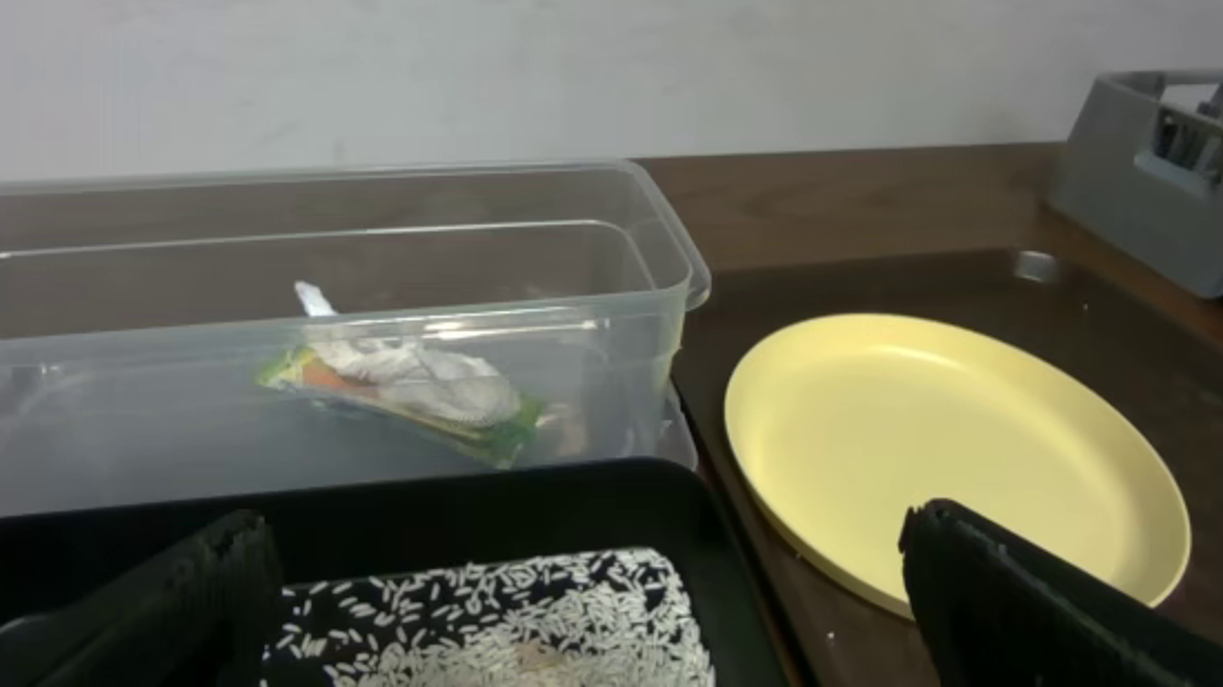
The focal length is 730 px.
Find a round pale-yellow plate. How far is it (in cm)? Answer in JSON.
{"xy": [895, 412], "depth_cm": 35.2}
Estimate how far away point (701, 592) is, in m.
0.262
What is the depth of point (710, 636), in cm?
25.0
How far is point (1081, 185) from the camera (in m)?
0.545
